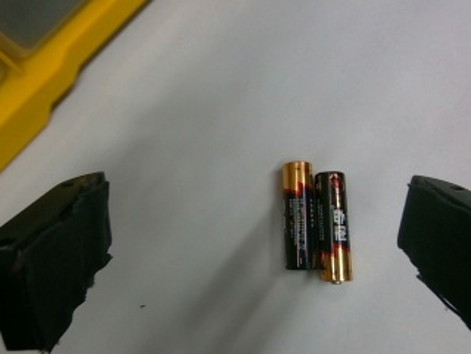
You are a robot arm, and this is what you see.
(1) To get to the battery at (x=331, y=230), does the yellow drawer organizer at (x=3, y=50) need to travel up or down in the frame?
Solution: down
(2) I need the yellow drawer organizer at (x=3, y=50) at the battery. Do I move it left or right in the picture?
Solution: right
